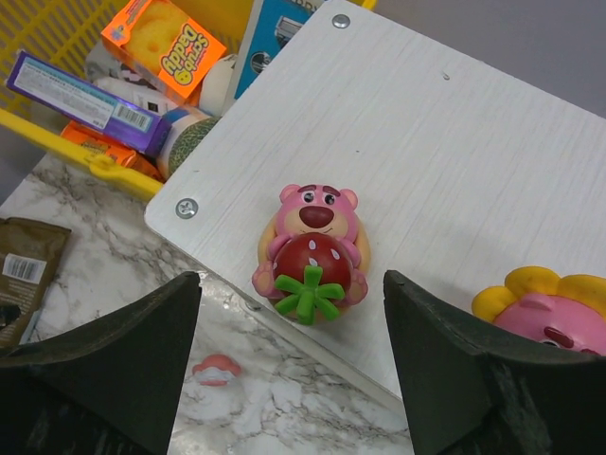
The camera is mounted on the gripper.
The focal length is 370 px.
front-most of the spot at (259,27), the strawberry located at (311,250): the strawberry located at (311,250)
Distance (the strawberry located at (311,250), the yellow-petal toy located at (544,307)): 8.4 centimeters
the spot at (42,118) distance to camera: 52.4 centimeters
depth reading for the yellow-petal toy located at (544,307): 12.9 centimeters
the spot at (567,337) distance from lens: 12.4 centimeters
distance from camera to the spot at (13,301): 51.9 centimeters
depth to the spot at (259,323): 52.0 centimeters
